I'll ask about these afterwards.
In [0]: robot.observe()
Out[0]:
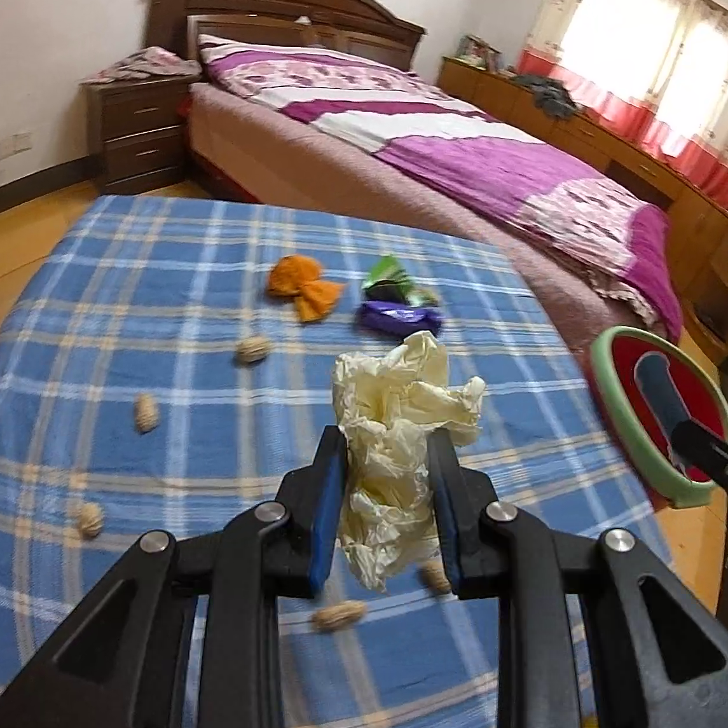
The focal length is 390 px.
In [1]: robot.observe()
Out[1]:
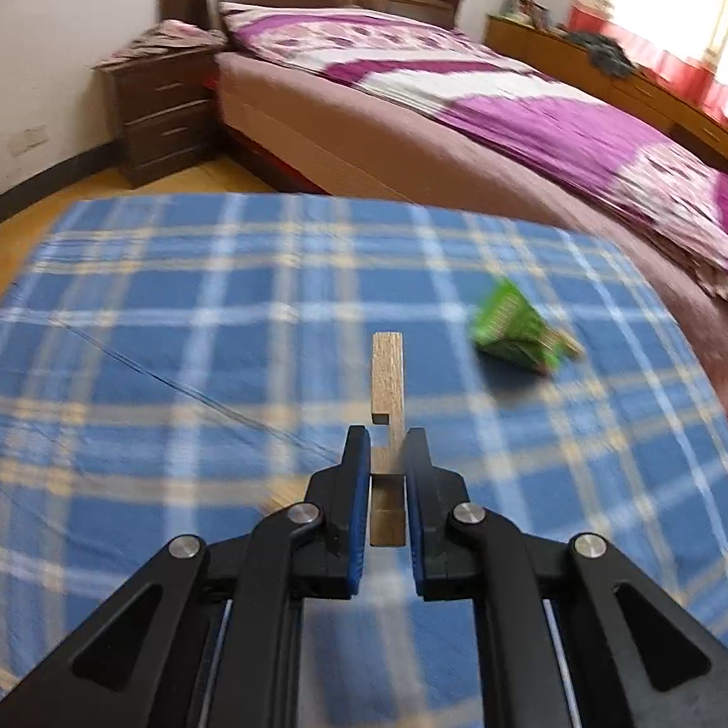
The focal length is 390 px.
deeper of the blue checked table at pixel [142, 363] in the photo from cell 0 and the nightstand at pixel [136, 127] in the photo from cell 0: the nightstand
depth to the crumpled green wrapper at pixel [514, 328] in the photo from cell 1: 23.6 cm
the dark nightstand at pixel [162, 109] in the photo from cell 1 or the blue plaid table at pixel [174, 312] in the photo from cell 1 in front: the blue plaid table
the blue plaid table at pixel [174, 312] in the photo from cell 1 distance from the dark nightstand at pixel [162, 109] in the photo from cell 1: 141.6 cm
